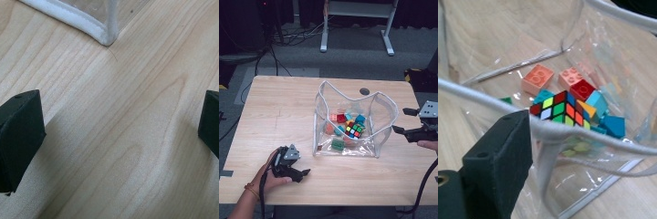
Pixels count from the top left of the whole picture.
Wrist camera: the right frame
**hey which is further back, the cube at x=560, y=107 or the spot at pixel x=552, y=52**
the spot at pixel x=552, y=52

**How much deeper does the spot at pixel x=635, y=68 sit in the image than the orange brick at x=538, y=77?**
roughly 6.5 centimeters

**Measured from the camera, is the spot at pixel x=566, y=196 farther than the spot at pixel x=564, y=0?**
no

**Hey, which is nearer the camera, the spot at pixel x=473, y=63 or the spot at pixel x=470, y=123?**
the spot at pixel x=470, y=123

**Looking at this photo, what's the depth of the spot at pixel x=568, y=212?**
roughly 28.1 centimeters

